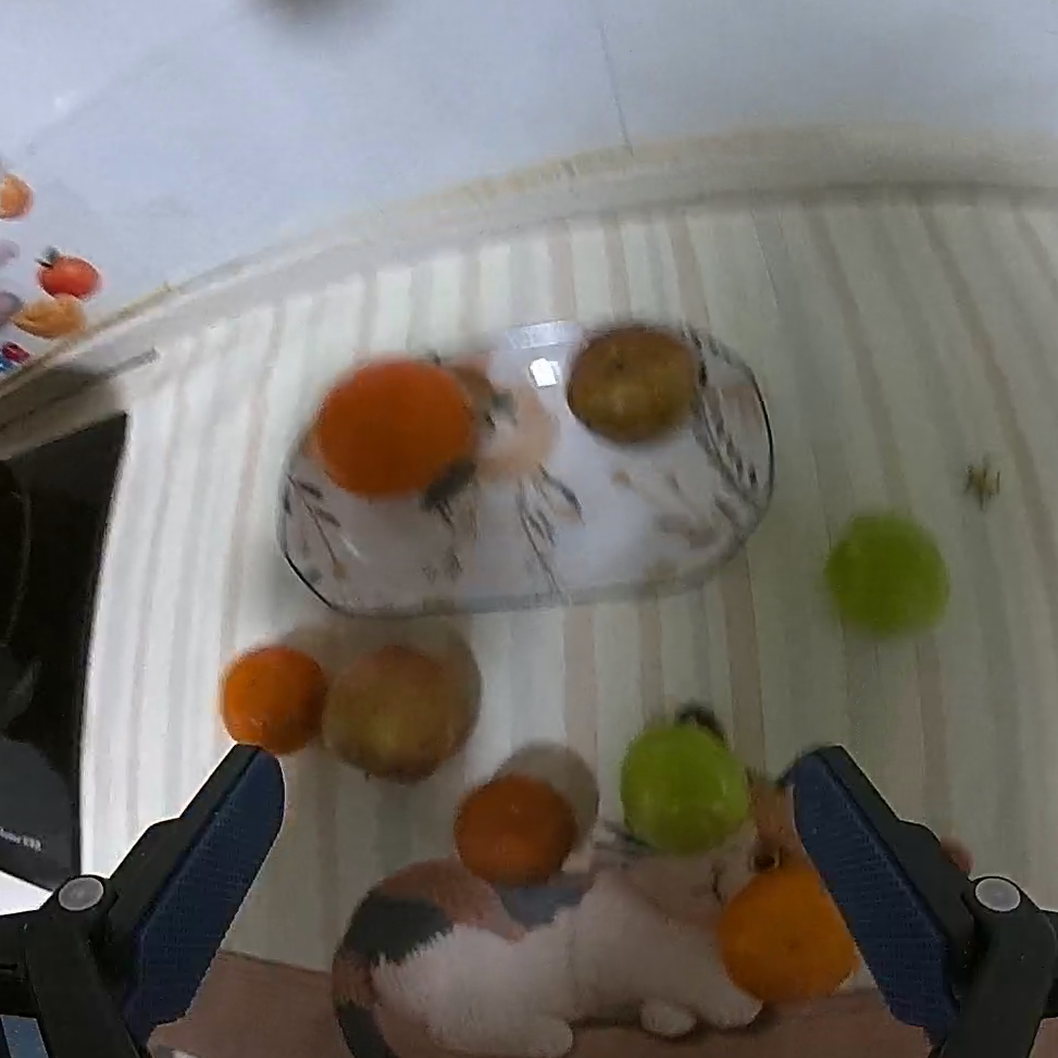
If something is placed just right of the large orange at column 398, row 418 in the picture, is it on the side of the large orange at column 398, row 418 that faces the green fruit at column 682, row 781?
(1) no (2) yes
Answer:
2
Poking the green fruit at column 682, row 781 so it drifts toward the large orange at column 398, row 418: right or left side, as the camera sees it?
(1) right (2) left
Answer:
1
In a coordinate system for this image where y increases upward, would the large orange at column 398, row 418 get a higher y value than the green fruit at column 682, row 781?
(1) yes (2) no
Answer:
1
